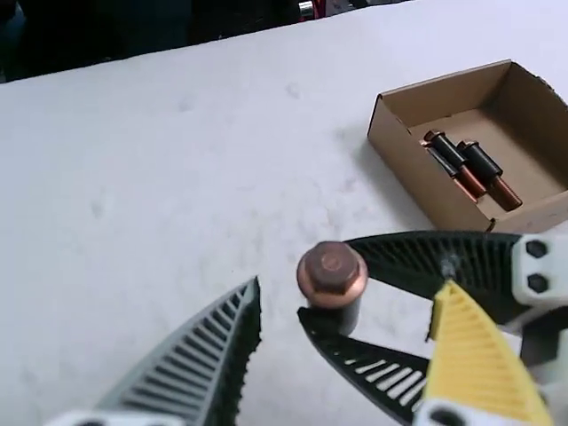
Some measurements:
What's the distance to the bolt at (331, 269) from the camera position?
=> 11.3 cm
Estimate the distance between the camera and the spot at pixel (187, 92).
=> 42.5 cm
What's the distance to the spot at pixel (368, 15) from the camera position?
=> 51.3 cm
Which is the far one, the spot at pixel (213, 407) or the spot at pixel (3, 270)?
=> the spot at pixel (3, 270)
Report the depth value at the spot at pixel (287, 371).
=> 25.1 cm
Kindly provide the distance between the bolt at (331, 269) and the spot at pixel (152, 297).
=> 20.4 cm
